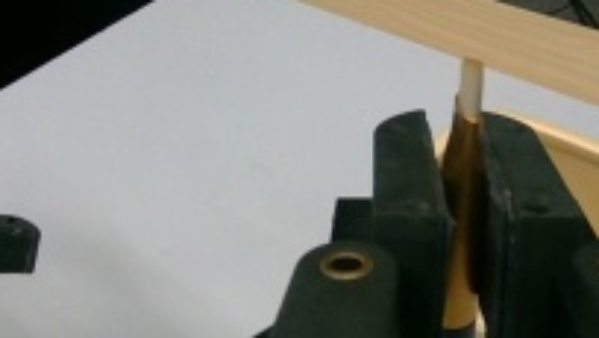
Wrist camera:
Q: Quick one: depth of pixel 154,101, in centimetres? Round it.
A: 48
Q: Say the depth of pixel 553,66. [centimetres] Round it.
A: 44
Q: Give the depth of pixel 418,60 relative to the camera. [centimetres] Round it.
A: 45
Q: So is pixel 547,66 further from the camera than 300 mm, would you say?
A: yes
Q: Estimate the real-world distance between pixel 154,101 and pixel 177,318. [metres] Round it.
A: 0.19
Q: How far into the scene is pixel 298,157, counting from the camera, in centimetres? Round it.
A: 40
